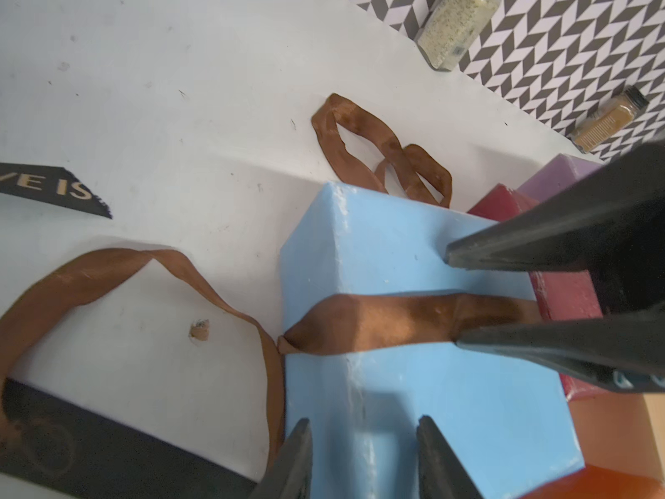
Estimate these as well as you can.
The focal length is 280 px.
the light-blue paper-wrapped box near (x=366, y=243) lateral side vs the fingertips: right
remaining stroke from the jaw tips to the light-blue paper-wrapped box near (x=366, y=243) (meters): 0.049
